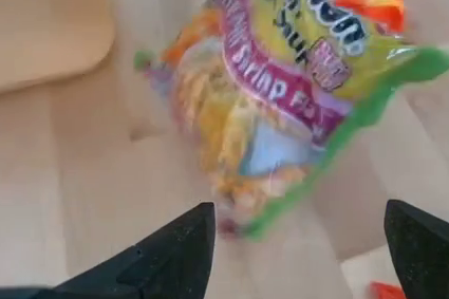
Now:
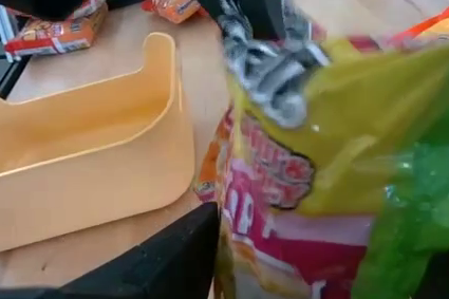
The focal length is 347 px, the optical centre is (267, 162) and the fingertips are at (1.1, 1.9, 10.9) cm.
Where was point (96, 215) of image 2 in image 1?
[1, 76]
